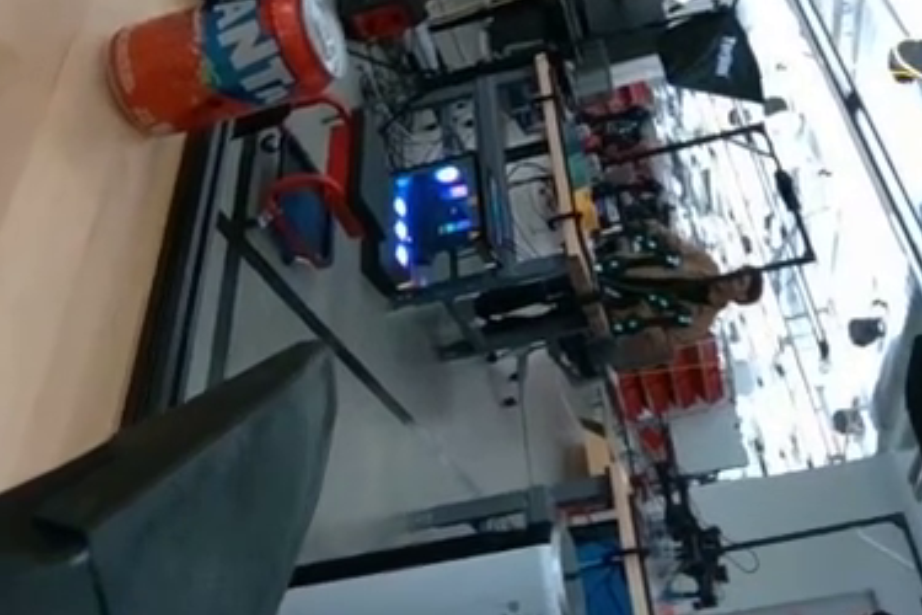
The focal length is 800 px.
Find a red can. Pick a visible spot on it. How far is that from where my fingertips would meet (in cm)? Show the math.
Where the fingertips would meet: at (610, 378), depth ≈ 10.9 cm
Red can: at (242, 52), depth ≈ 44.1 cm
Ahead = object depth - fingertip depth = 44.1 - 10.9 = 33.2 cm
Right of the fingertips ≈ -17.1 cm
Down from the fingertips ≈ -12.3 cm
Total distance = √(ahead² + right² + down²) = √(33.2² + (-17.1)² + (-12.3)²) = 39.3 cm
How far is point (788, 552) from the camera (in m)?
4.12
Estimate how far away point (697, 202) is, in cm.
445.0
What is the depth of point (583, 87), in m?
3.46
